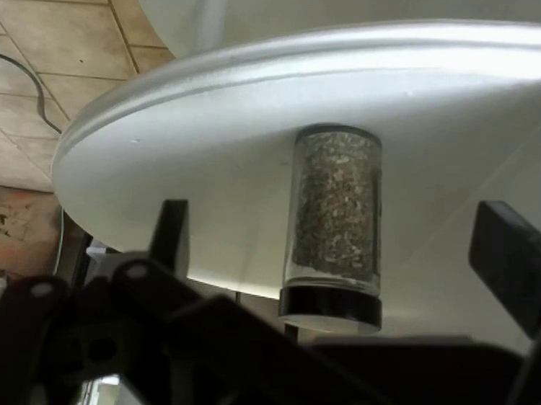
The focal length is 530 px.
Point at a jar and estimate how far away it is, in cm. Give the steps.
Pixel: (337, 203)
Edges: (288, 225), (379, 232)
Size in pixels = sqrt((379 - 288)^2 + (232 - 225)^2) = 91 px
Actual size: about 4.1 cm
Depth = focal length * actual size / size in pixels = 530 * 4.1 / 91 = 23.9 cm
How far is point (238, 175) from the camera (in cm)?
32.2
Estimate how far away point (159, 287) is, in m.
0.11
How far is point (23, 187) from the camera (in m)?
2.57
